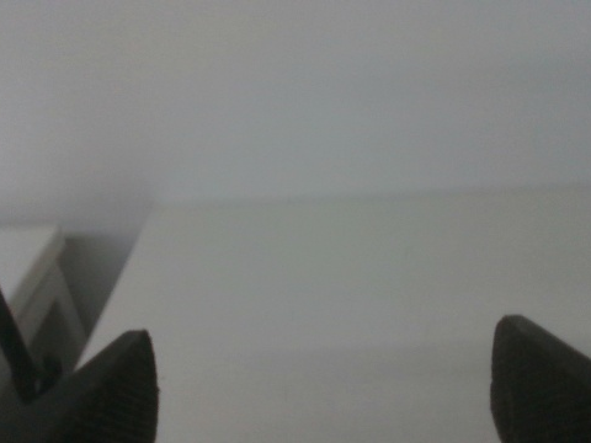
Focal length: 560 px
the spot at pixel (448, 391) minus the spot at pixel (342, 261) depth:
-15.4 cm.
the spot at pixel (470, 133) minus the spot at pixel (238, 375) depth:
16.5 cm.
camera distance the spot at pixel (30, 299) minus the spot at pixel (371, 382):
17.4 cm.
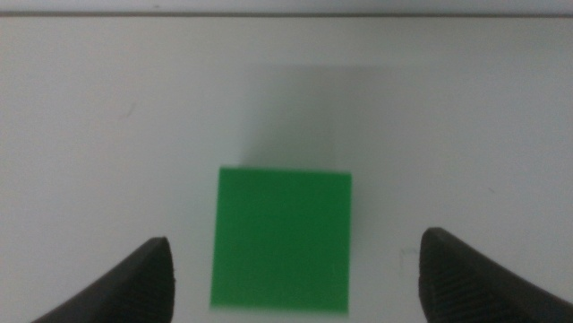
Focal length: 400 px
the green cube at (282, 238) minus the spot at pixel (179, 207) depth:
-5.4 cm.
